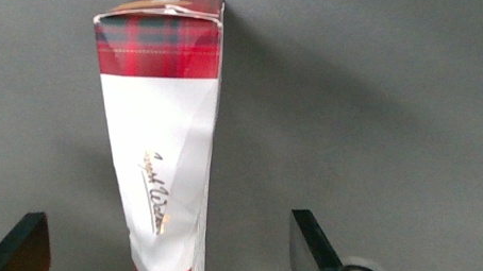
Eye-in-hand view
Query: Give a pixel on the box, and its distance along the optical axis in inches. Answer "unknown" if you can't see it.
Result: column 161, row 130, 5.2 inches
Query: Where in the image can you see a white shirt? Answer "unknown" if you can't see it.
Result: unknown
